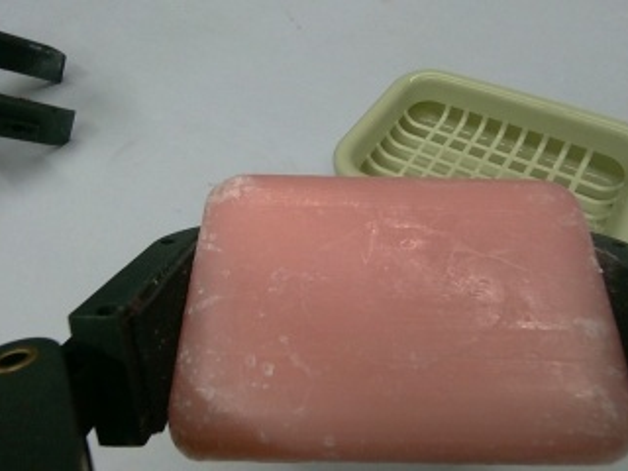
(1) Camera distance of point x=587, y=413, in inches? Leave out the unit.
Solution: 2.3
(2) Camera distance of point x=601, y=314, in inches? Leave out the unit.
Solution: 2.6
(3) Camera distance of point x=87, y=322, in inches? Leave out the unit.
Solution: 2.6
(4) Camera distance of point x=625, y=36, in inches? Leave out the unit.
Solution: 9.8
(5) Camera distance of point x=112, y=187, in inches? Leave out the unit.
Solution: 9.8
